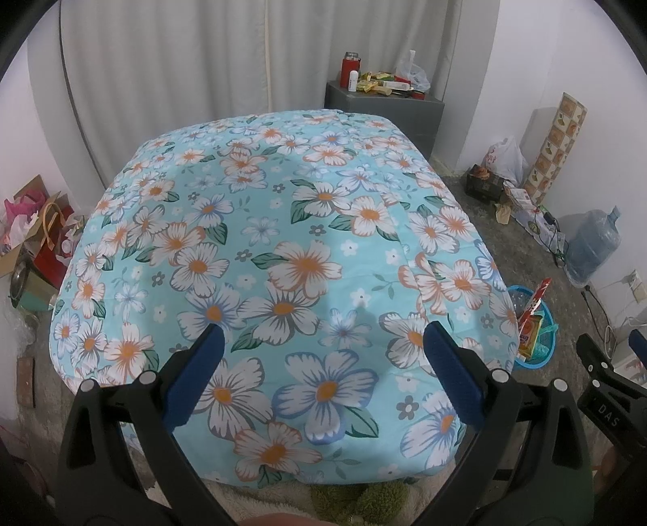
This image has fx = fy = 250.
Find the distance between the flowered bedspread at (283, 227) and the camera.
Approximately 10.7 inches.

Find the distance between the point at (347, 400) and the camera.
Approximately 6.1 inches.

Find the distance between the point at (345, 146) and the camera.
Approximately 15.4 inches.

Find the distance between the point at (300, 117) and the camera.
Approximately 18.7 inches.

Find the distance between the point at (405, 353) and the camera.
Approximately 7.3 inches.

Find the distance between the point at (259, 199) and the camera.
Approximately 11.8 inches.

